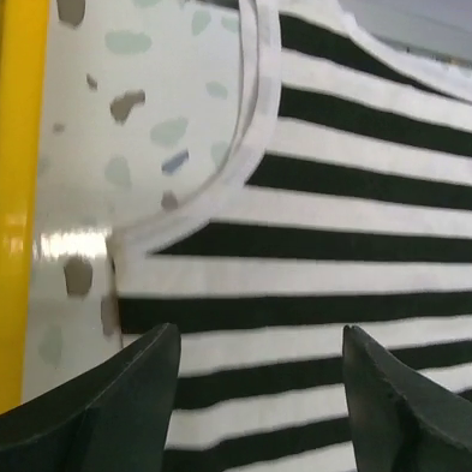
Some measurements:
Side of the cloth at column 382, row 195 the gripper is on (as seen in the image): left
The sideways direction that takes the gripper toward the yellow tray at column 1, row 156 is left.
the depth move for the yellow tray at column 1, row 156 to reach the cloth at column 382, row 195, relative to the camera, is farther
